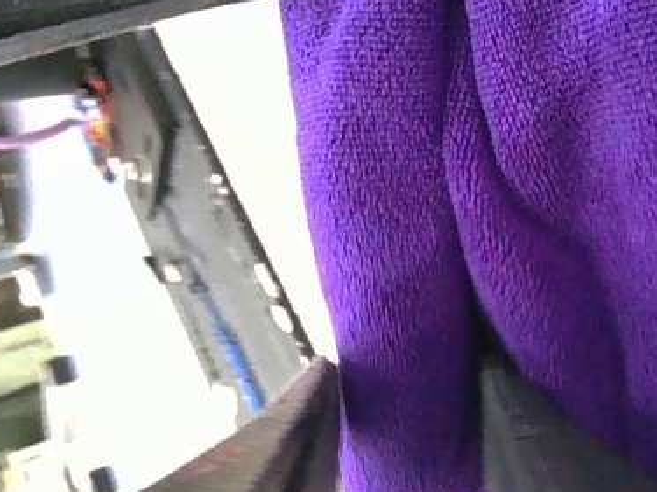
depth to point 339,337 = 14.2 cm.
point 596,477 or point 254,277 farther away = Point 254,277.
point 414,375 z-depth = 13.5 cm.
